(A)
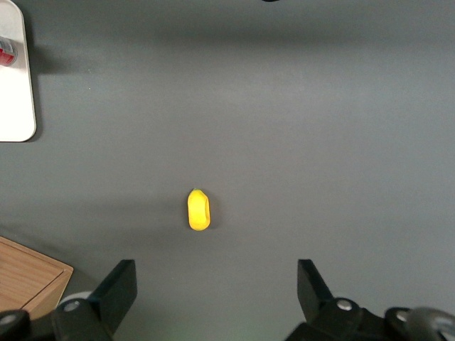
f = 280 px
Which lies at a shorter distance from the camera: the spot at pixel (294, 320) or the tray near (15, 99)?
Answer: The tray near (15, 99)
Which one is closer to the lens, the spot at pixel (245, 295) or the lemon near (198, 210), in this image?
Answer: The lemon near (198, 210)
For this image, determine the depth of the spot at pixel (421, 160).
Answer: Roughly 60.1 centimeters
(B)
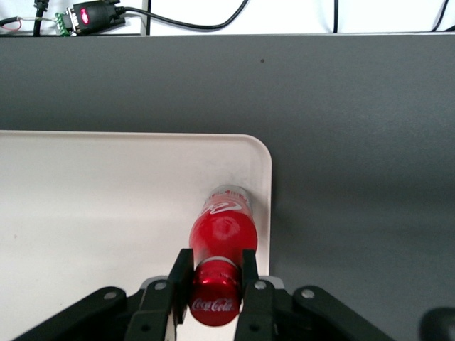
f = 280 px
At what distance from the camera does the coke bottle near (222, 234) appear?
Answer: Roughly 17.7 centimeters
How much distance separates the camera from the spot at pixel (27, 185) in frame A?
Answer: Roughly 57.7 centimeters
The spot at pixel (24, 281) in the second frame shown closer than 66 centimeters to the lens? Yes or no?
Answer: Yes
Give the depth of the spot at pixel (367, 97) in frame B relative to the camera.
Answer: Roughly 31.7 centimeters
